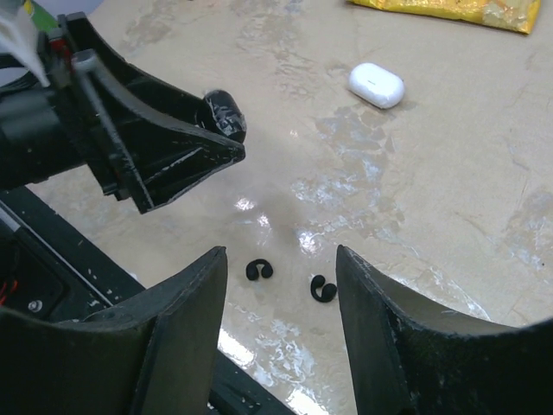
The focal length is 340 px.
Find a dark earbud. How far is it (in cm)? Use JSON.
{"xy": [329, 291], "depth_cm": 31.6}
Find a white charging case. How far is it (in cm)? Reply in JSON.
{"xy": [377, 86], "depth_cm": 37.3}
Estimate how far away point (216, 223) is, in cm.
38.0
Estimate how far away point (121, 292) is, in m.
0.375
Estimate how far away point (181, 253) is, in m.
0.375
